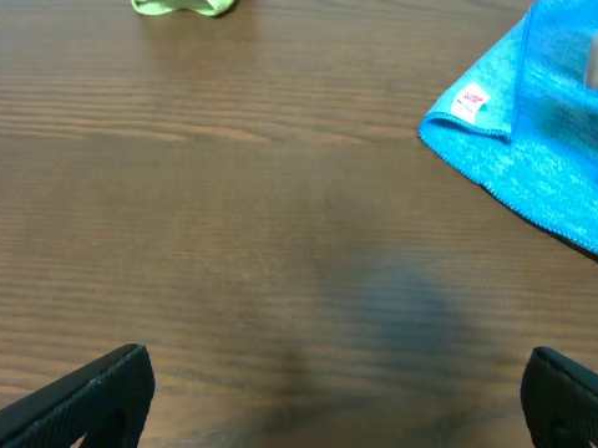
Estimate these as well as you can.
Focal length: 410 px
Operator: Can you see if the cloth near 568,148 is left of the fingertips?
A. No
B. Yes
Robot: A.
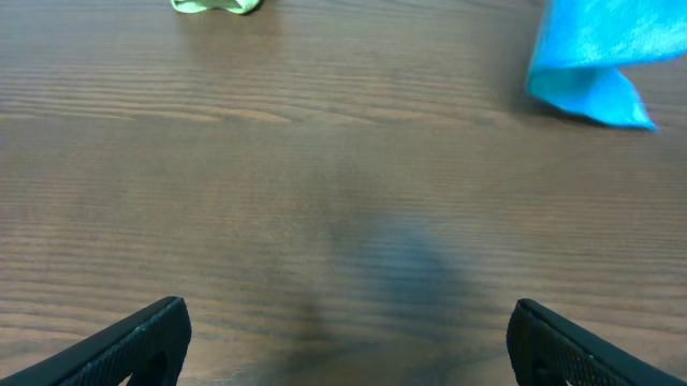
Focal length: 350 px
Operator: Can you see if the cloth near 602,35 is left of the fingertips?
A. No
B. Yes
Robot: A.
